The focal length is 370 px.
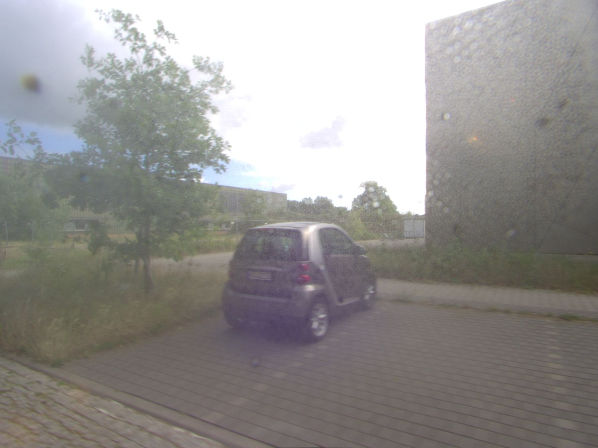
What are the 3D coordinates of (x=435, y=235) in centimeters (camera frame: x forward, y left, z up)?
(1619, -611, -49)

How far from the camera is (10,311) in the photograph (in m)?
5.85

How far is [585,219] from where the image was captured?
43.6 feet

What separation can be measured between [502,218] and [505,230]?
0.48m

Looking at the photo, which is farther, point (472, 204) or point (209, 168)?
point (472, 204)

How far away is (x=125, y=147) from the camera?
7132 millimetres

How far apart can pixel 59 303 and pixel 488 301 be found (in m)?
7.80

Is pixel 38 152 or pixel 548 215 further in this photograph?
pixel 548 215

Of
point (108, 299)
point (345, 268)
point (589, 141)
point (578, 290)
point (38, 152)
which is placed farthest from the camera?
point (589, 141)

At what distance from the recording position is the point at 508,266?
8578 millimetres

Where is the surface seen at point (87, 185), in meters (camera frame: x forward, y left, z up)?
(6.42, 3.62, 0.64)

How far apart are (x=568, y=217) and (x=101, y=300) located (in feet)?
50.7

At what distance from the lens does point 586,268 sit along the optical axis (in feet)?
26.0

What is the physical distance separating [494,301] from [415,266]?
9.07 feet

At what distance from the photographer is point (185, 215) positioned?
307 inches

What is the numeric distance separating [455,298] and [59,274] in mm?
8210

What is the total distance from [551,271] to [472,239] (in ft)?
25.4

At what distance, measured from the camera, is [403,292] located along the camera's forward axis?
777 cm

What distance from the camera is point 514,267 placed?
8.55m

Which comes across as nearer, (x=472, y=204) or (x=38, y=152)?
(x=38, y=152)

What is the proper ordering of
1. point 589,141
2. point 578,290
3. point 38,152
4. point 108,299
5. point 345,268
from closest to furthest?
point 345,268
point 38,152
point 108,299
point 578,290
point 589,141

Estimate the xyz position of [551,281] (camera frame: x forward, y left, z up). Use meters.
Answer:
(7.78, -5.48, -1.20)

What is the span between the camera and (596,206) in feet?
43.1
